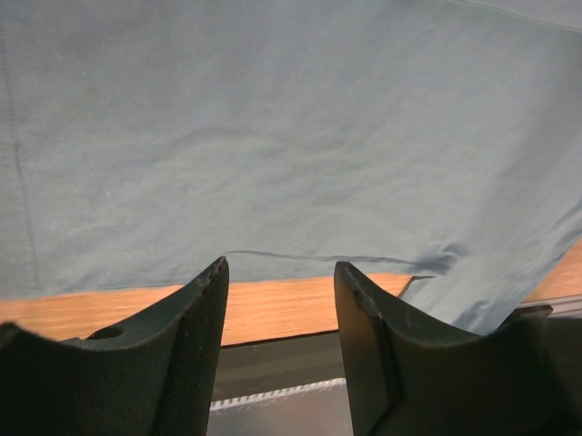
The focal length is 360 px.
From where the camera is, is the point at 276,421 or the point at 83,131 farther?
the point at 276,421

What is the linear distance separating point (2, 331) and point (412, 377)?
55 mm

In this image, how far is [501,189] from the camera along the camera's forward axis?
0.363 meters

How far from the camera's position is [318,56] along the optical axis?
0.221 metres

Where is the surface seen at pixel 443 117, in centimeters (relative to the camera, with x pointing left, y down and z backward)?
(-12.0, -8.1, -28.2)

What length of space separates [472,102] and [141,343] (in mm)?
300

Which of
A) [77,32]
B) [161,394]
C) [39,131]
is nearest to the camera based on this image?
[161,394]

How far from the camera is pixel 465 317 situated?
1.704ft

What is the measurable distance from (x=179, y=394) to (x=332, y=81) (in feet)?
0.688

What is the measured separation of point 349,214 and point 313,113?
0.346 ft

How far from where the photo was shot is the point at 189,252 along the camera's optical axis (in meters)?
0.285

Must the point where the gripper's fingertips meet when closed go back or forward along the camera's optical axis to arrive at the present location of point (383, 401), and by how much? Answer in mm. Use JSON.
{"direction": "back", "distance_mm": 75}

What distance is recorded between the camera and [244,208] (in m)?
0.275

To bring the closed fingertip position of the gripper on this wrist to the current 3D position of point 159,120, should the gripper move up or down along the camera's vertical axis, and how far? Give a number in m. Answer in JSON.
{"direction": "up", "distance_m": 0.078}

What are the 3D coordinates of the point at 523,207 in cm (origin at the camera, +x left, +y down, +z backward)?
(-25.9, -1.4, -39.6)

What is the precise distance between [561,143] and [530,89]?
9.6cm

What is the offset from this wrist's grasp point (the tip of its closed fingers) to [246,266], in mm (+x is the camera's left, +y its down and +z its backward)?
(36, 23, -166)

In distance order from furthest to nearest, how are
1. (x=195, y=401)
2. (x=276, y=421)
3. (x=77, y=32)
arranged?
(x=276, y=421)
(x=77, y=32)
(x=195, y=401)

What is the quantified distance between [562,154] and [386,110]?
9.09 inches

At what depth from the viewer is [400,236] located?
35.8cm

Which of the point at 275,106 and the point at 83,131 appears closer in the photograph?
the point at 83,131

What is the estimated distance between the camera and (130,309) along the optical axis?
0.992ft

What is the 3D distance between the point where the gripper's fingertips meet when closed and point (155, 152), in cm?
12.8

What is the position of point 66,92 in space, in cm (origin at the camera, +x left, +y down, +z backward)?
(12.1, -6.9, -19.0)

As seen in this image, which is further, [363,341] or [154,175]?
[154,175]

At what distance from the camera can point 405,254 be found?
38.0 cm

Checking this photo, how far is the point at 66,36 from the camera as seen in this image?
17.5cm
